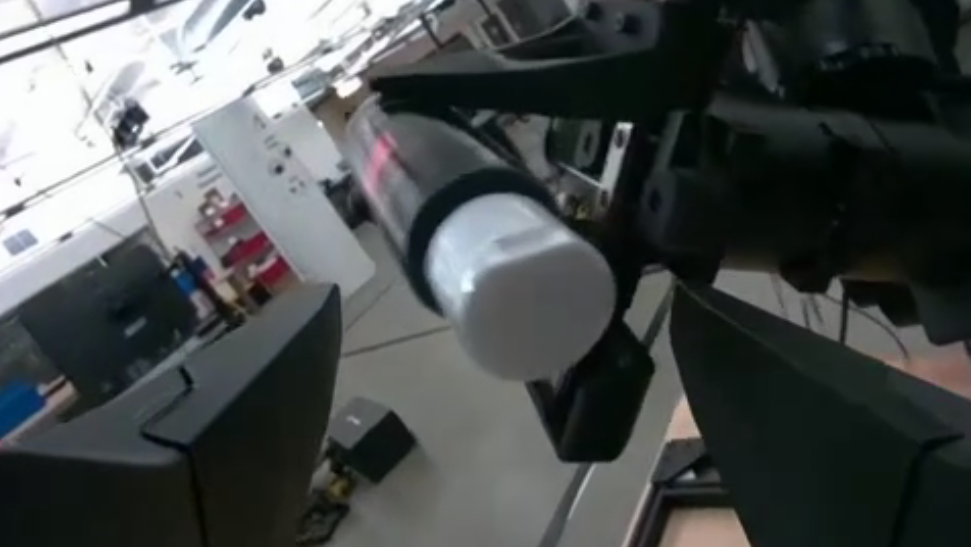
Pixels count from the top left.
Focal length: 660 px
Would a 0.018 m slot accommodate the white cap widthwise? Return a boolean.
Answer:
False
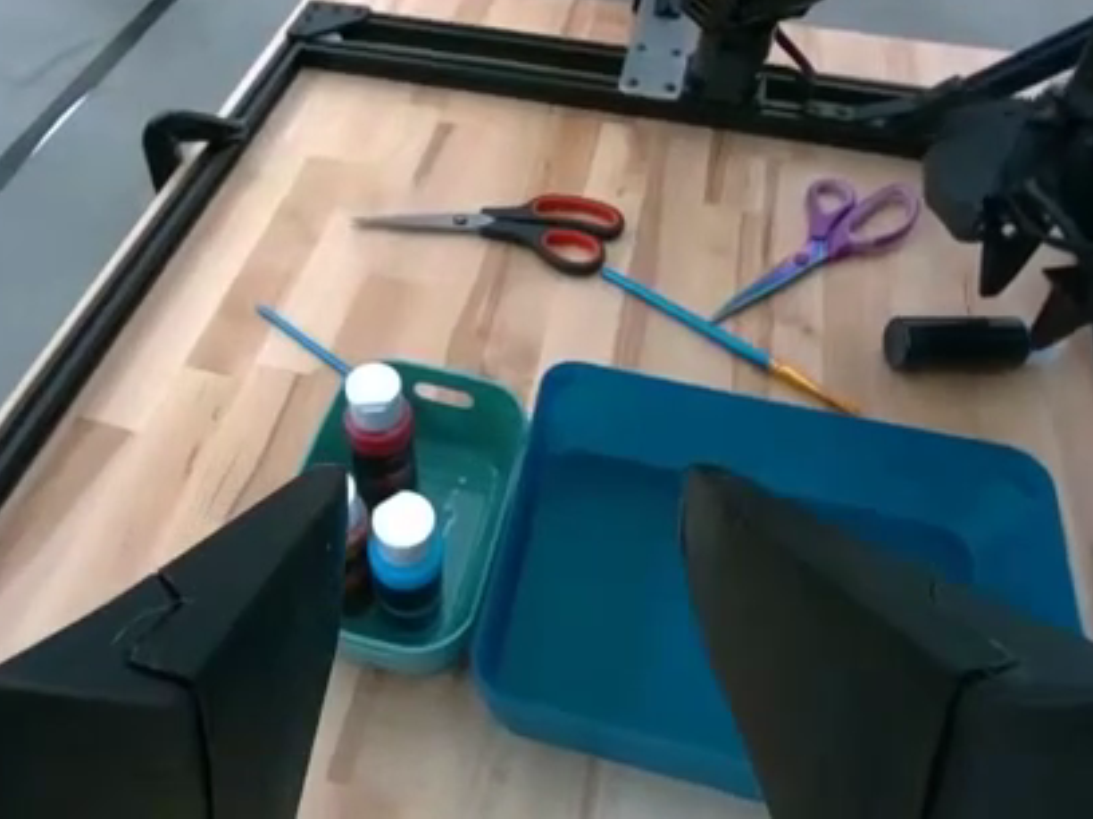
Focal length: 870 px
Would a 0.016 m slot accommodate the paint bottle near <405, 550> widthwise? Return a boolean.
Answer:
False
